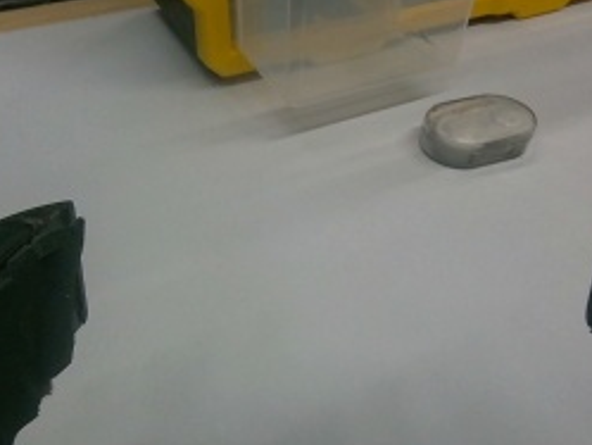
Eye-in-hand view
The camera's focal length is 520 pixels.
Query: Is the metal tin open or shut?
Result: The metal tin looks shut.
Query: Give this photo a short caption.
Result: A small silver tin on a white tabletop, seen from a gripper's camera.
Query: what depth is the spot at pixel (329, 293) at
Use cm.
Result: 22.0
Query: I need the depth offset of the spot at pixel (329, 115) relative to the spot at pixel (148, 255), please. Use cm.
Result: 8.2
Query: How far away from the viewer does the spot at pixel (181, 367) sit, in cm?
Result: 19.4
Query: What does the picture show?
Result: A rounded metal tin sits on a white surface near a clear plastic container and something yellow and black, with dark gripper parts at the edges.
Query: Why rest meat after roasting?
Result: Resting lets the juices settle so less liquid runs out when the meat is cut.
Query: For this image, determine the depth of the point at (200, 3). Use cm.
Result: 28.4
